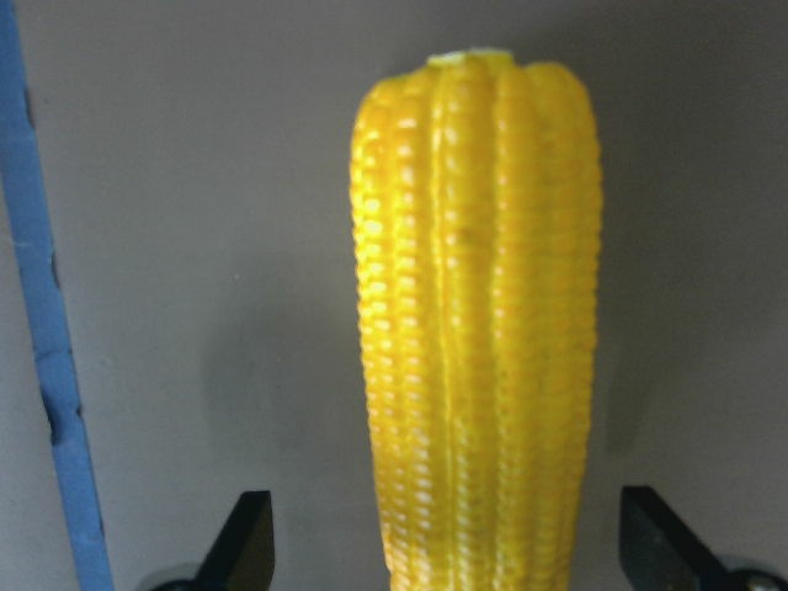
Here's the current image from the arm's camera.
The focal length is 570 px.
Operator: From the wrist cam's point of view, where is the corn relative to the gripper's aim, horizontally and vertically?
Robot: The planar move that aligns the end effector with the corn is 0.2 centimeters to the right and 5.9 centimeters up.
Operator: What's the camera's distance to the corn?
Robot: In this image, the depth of the corn is roughly 10.3 centimeters.
